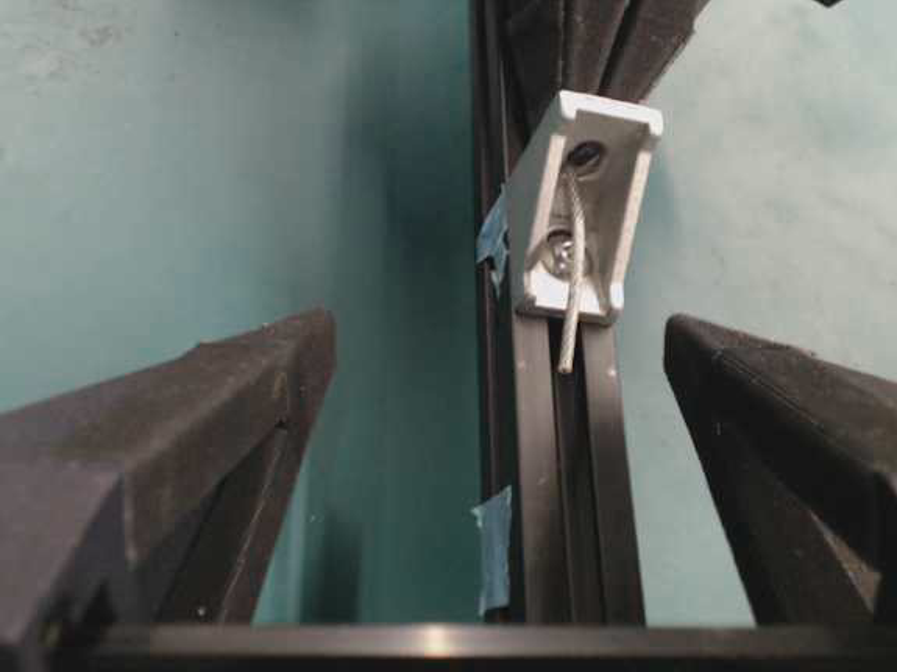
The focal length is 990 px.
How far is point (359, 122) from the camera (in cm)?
23.3
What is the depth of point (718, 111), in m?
0.277
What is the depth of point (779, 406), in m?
0.122
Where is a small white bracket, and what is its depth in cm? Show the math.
Position in the image: (618, 130)
Edge pixels: (508, 192), (637, 221)
Size in the image = sqrt((637 - 508)^2 + (221 - 192)^2) = 132 px
Physical size ≈ 2.4 cm
Depth = focal length * physical size / size in the image = 990 * 2.4 / 132 = 18.0 cm
